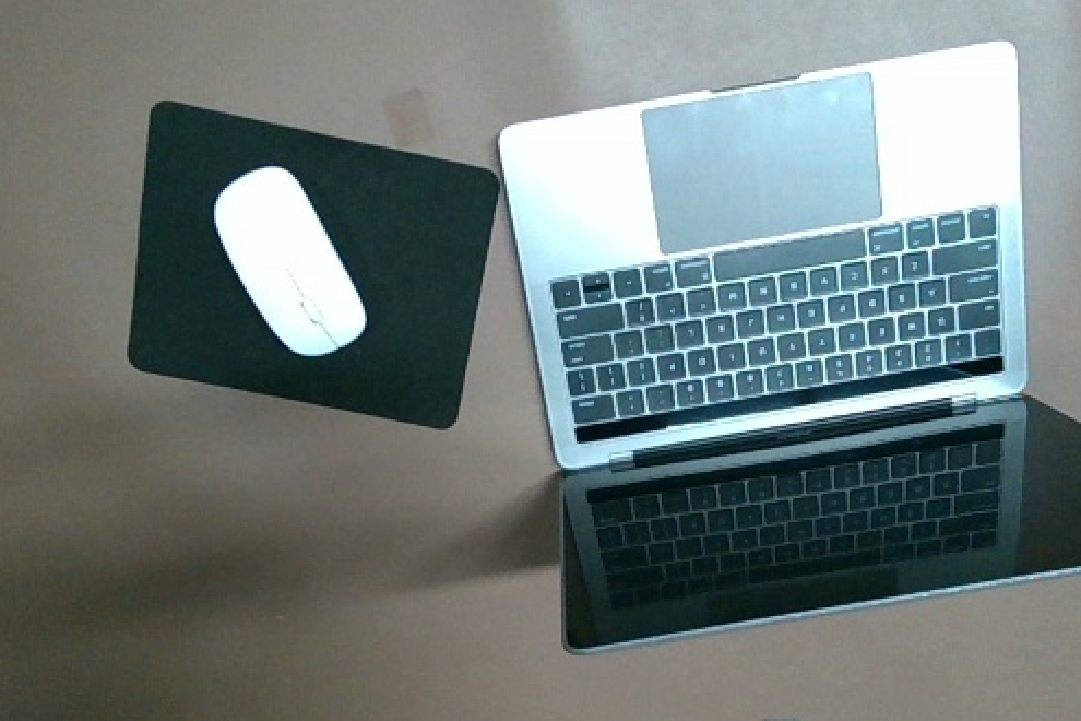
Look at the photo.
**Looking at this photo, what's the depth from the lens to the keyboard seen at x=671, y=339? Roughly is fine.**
About 519 millimetres.

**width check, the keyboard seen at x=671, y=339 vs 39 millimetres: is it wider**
Yep.

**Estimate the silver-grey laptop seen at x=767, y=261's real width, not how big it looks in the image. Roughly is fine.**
About 205 millimetres.

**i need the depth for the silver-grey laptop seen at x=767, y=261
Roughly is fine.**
About 509 millimetres.

